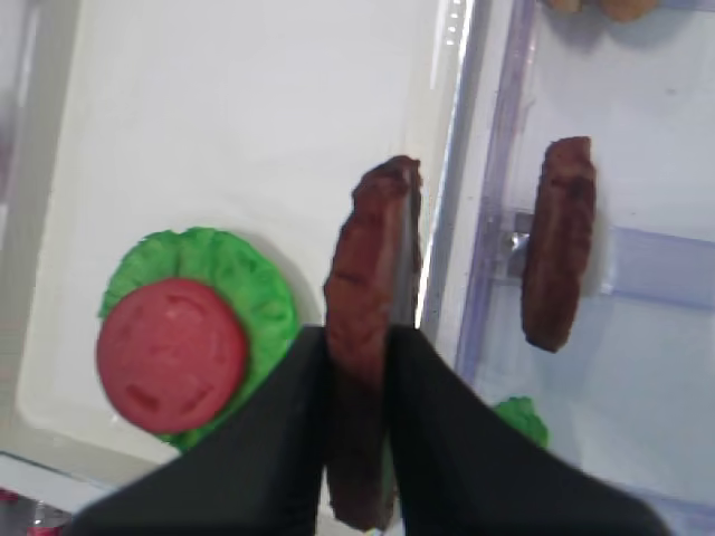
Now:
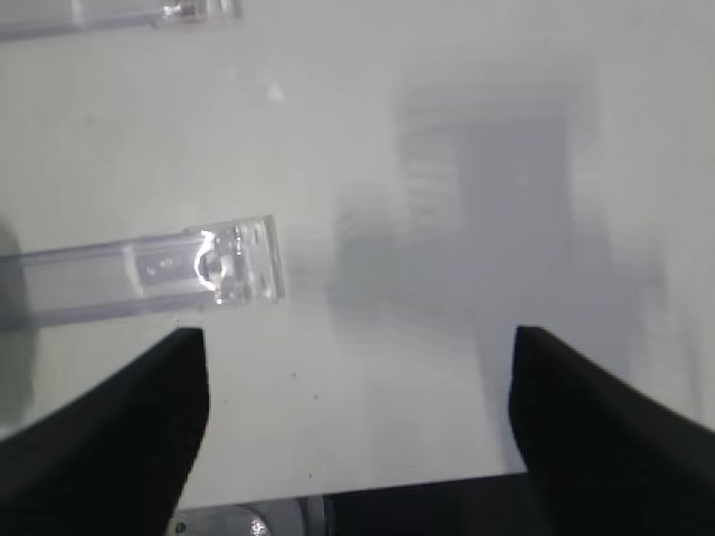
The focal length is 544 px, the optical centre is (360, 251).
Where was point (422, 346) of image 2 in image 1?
out of view
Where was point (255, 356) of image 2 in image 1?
out of view
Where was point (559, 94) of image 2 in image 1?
out of view
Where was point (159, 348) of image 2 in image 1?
on the gripper
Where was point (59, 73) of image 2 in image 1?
[671, 341]
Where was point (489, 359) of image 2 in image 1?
out of view
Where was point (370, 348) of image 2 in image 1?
out of view
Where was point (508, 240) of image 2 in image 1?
out of view
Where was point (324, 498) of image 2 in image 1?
out of view
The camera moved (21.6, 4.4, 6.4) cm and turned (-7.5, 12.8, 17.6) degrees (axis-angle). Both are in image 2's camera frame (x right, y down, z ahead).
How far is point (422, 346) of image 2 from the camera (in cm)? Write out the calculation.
Same point in image 1: out of view, so can't triangulate
Depth ~ 24.9 cm
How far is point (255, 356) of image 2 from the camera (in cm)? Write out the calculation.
Same point in image 1: out of view, so can't triangulate
Depth ~ 24.7 cm
